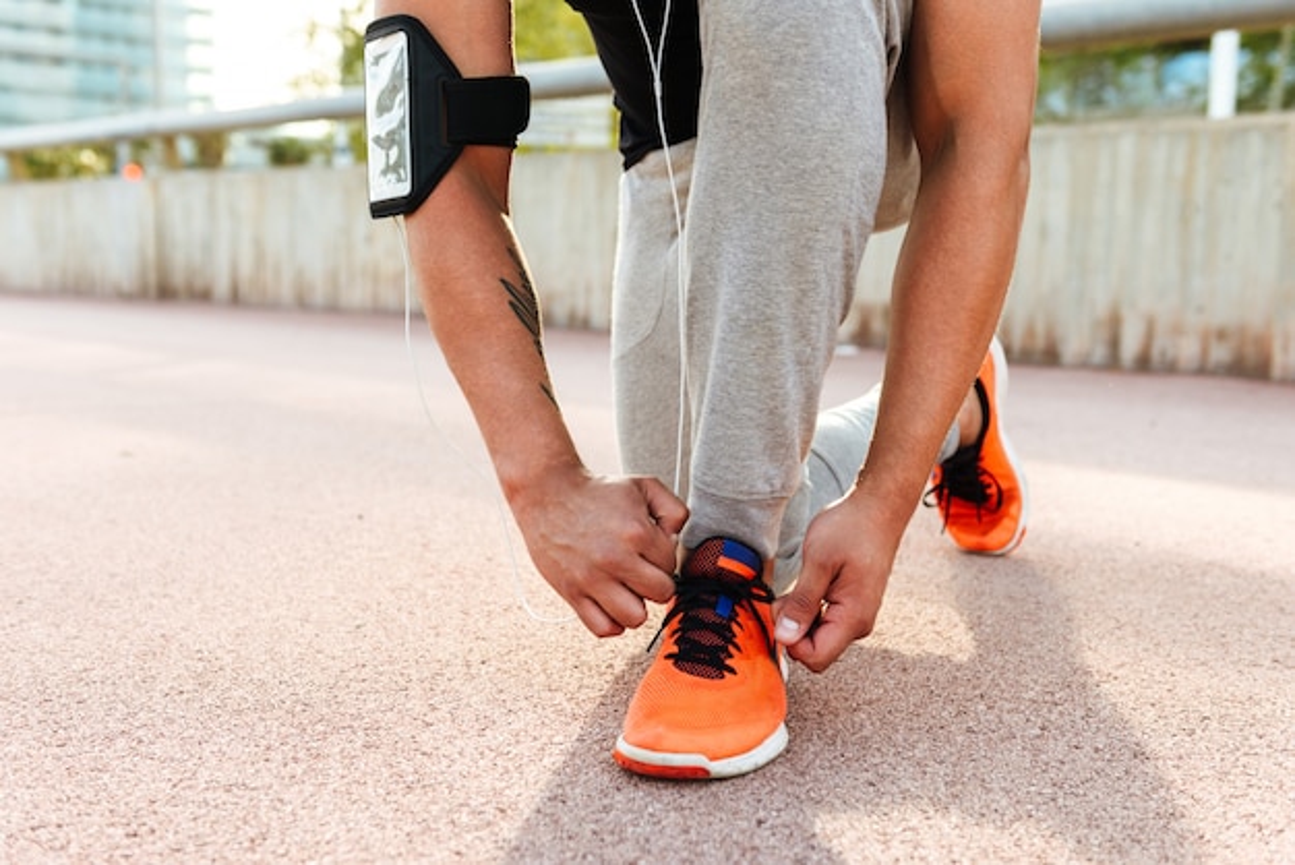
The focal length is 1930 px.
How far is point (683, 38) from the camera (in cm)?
161.2
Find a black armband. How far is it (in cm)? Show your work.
Location: (427, 112)
Edges: (408, 212), (431, 34)
Size in the image = √((431 − 408)² + (212 − 34)²) = 179 px
Actual size ≈ 13.5 cm
Depth = focal length × actual size / size in the image = 1930 × 13.5 / 179 = 145.6 cm
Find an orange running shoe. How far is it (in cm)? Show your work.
Location: (710, 675)
Edges: (687, 777), (741, 545)
Size in the image = √((741 − 687)² + (777 − 545)²) = 238 px
Actual size ≈ 16.7 cm
Depth = focal length × actual size / size in the image = 1930 × 16.7 / 238 = 135.4 cm
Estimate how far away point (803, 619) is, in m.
1.339
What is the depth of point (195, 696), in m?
1.457
